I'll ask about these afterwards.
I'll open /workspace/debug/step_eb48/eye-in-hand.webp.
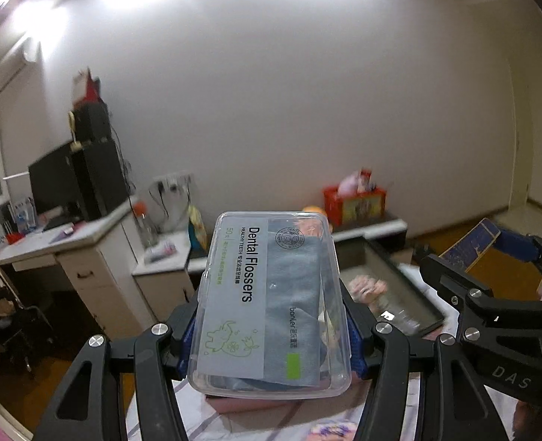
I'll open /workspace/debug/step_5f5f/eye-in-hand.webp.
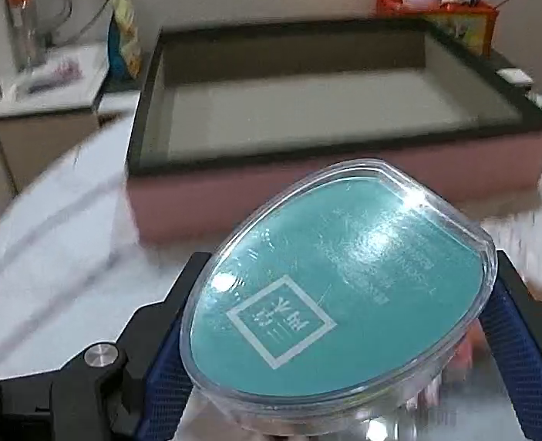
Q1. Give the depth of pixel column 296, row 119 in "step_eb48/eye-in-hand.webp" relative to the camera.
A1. 116.6 cm.

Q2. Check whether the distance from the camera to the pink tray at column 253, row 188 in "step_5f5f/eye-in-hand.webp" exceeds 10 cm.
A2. Yes.

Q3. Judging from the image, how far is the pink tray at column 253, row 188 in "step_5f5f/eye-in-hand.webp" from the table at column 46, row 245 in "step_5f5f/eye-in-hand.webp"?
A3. 14.0 cm.

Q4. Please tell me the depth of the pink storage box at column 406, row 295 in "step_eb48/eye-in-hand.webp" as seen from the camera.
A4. 26.8 cm.

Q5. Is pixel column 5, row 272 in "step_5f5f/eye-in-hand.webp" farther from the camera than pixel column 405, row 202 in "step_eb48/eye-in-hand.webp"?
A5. No.

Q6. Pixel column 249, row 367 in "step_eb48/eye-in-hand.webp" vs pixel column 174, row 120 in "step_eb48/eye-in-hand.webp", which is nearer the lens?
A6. Pixel column 249, row 367 in "step_eb48/eye-in-hand.webp".

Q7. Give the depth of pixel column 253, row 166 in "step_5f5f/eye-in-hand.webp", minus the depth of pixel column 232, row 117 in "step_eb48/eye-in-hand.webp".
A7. -85.8 cm.

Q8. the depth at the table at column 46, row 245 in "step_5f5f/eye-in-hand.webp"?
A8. 28.1 cm.

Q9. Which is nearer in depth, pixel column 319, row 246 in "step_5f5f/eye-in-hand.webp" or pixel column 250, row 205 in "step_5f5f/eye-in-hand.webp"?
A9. Pixel column 319, row 246 in "step_5f5f/eye-in-hand.webp".

